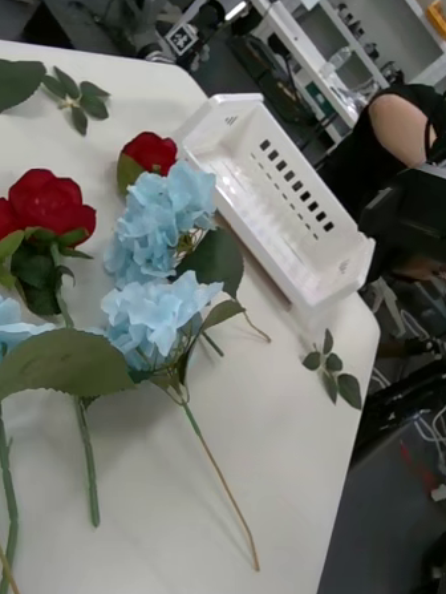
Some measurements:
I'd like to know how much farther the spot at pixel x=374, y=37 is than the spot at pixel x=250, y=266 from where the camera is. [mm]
Roughly 4524 mm farther from the camera.
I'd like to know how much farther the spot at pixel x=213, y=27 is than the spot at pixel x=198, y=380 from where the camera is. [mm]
Roughly 1513 mm farther from the camera.
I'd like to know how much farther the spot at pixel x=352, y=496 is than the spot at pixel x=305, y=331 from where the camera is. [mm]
Roughly 1333 mm farther from the camera.
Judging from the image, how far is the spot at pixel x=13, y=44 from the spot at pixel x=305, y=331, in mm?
Best guess: 591 mm.
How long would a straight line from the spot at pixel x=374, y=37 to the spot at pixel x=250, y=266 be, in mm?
The distance is about 5407 mm.
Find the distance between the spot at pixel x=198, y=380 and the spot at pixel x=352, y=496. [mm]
Close to 1877 mm.
